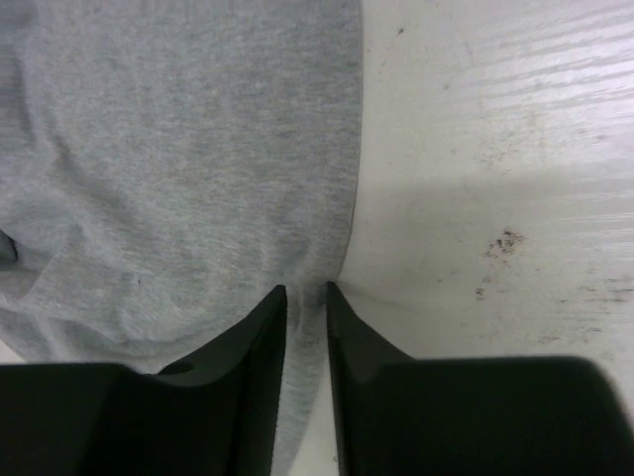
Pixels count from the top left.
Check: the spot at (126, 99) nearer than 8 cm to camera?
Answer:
no
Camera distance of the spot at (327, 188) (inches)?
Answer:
5.6 in, roughly.
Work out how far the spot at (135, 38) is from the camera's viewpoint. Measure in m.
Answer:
About 0.180 m.
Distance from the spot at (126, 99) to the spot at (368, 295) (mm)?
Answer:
About 149 mm.
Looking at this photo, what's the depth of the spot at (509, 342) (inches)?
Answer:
4.9 in from the camera.
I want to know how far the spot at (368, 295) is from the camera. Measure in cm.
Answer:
It's 14.5 cm away.
